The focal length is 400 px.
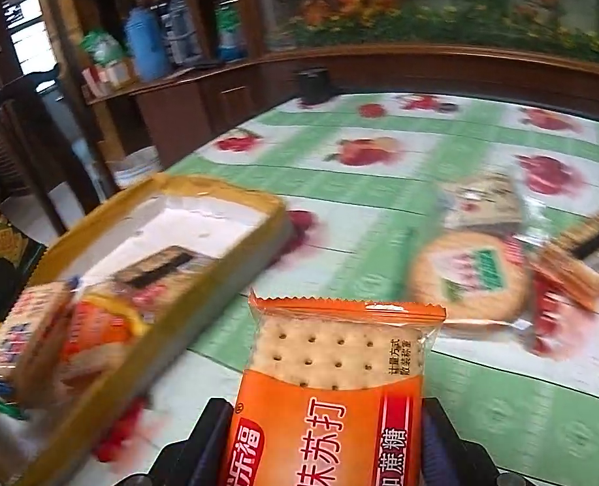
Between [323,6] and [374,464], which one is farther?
[323,6]

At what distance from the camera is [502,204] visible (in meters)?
0.265

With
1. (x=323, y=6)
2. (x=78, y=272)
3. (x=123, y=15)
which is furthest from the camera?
(x=123, y=15)

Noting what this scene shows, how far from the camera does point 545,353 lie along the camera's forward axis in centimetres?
19.3

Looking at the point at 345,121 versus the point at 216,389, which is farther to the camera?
the point at 345,121

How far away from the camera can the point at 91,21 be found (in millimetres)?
1689

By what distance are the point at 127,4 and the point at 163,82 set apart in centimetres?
85.0

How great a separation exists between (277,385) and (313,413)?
1.4 cm

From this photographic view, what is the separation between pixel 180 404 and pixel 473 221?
0.230m

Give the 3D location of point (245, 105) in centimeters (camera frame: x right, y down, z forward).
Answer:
(-21.4, -55.2, 152.9)

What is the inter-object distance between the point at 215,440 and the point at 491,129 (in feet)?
1.641

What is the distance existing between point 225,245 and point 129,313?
0.112 metres

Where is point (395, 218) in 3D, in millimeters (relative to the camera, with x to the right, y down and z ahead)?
(80, -22, 332)

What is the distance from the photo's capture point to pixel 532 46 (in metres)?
0.975

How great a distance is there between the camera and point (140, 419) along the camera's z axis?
214mm

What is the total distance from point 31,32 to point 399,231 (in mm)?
4573

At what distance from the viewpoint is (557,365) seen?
18.5cm

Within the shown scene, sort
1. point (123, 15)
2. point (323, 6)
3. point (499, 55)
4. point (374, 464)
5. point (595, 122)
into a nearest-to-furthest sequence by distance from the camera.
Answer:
point (374, 464) → point (595, 122) → point (499, 55) → point (323, 6) → point (123, 15)

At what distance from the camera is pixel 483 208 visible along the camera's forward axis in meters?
0.267

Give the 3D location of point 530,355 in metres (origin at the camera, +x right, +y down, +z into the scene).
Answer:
(0.132, 0.061, 0.196)

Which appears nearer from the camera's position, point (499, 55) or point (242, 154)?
point (242, 154)

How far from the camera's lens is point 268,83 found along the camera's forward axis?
147.8cm

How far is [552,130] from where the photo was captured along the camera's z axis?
1.451ft
